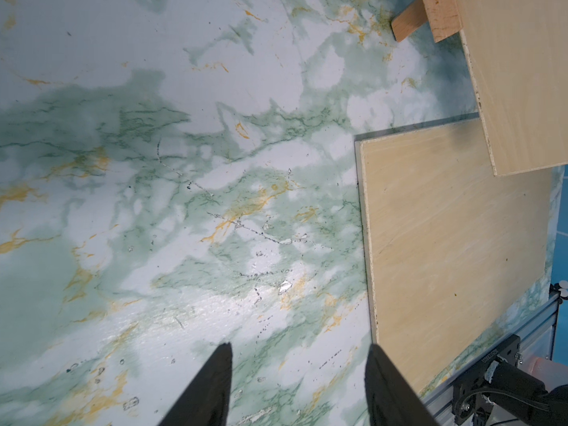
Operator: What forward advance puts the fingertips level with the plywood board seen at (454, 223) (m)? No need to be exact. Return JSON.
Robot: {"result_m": 0.23}
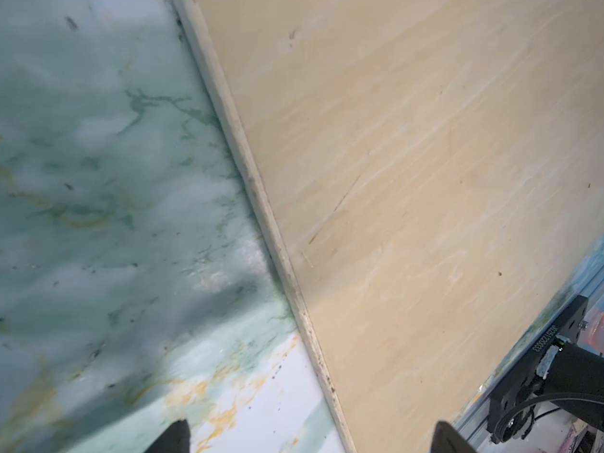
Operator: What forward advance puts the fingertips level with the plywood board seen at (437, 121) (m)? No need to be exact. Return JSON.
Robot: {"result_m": 0.09}
